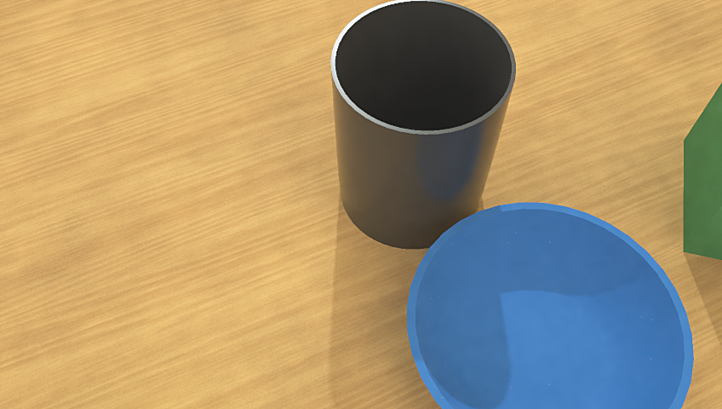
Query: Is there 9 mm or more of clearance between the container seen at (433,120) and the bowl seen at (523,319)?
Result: no
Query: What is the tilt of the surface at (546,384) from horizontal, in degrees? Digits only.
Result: 0
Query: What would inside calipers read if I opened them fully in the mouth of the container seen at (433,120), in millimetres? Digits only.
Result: 60
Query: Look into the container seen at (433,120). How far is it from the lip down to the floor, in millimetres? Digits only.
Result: 73
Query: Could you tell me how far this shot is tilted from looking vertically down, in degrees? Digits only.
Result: 32
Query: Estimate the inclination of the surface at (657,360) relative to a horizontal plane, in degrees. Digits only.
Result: 57
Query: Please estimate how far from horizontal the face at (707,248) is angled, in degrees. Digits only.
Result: 90
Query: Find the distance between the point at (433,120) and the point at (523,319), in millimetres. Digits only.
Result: 96
